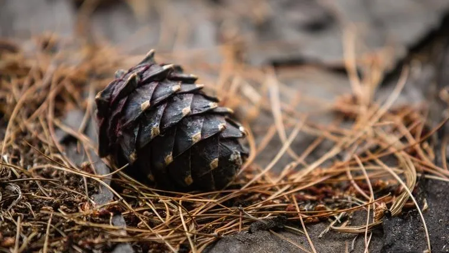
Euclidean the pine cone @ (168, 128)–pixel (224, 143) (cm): 2.3
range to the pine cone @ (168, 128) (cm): 23.9
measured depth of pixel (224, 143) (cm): 24.7
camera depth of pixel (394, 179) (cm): 26.5
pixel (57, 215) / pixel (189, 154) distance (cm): 5.4
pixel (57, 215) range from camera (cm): 22.4
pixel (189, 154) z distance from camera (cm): 24.2
